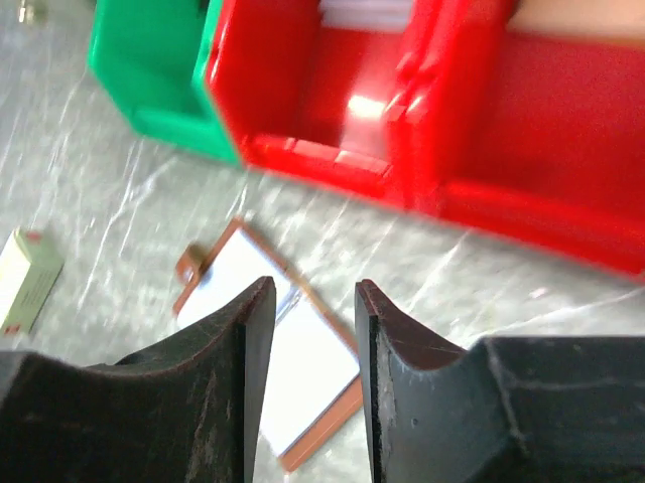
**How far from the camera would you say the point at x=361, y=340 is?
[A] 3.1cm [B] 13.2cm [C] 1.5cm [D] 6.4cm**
B

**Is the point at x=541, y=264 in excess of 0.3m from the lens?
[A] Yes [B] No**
B

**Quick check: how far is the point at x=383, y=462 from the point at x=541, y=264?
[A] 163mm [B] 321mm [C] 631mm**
A

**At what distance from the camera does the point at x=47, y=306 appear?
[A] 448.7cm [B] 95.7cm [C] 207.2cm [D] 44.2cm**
D

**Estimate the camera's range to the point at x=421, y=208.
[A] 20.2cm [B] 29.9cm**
A

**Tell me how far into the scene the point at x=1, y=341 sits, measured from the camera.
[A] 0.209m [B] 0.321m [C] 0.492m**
C

